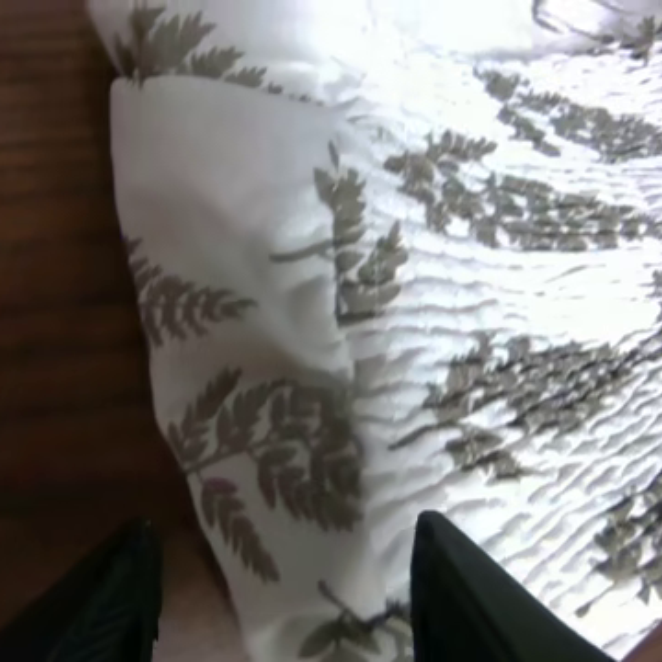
Need the left-right offset of the fabric located at (598, 398) wrt the fingertips. Use centimetres. Answer in JSON. Positive means right.
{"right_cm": 8.7}

How far must you still advance to be level with the fabric located at (598, 398)? Use centimetres. Answer in JSON.
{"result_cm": 6.4}

